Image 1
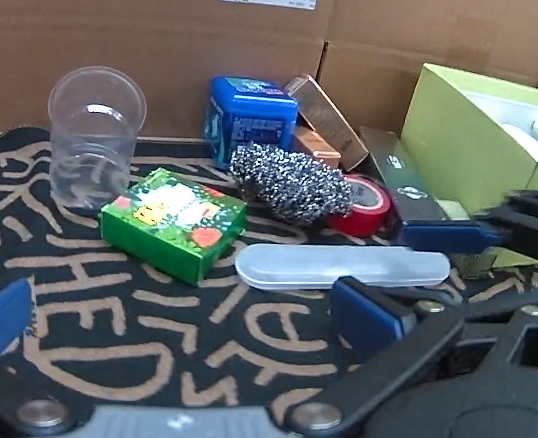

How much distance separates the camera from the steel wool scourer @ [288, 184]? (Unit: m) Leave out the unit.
0.283
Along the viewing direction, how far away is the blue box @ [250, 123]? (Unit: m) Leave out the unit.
0.321
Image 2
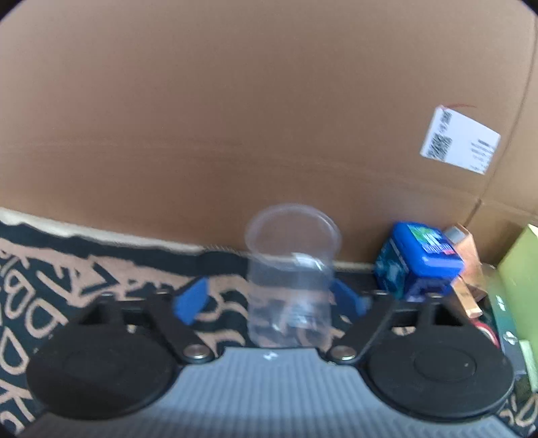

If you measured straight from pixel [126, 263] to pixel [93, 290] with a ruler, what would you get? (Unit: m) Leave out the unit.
0.036
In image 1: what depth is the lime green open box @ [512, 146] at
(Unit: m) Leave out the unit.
0.287
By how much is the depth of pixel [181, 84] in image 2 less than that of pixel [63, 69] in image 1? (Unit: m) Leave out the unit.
0.174
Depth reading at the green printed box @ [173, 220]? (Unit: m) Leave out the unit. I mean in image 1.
0.244
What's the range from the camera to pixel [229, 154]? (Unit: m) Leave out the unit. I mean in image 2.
0.153
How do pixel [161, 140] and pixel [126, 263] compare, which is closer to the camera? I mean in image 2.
pixel [161, 140]
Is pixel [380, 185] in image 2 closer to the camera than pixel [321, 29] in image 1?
Yep.
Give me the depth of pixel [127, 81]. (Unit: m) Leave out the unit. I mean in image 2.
0.118
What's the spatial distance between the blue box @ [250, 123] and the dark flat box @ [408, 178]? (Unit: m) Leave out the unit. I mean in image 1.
0.130
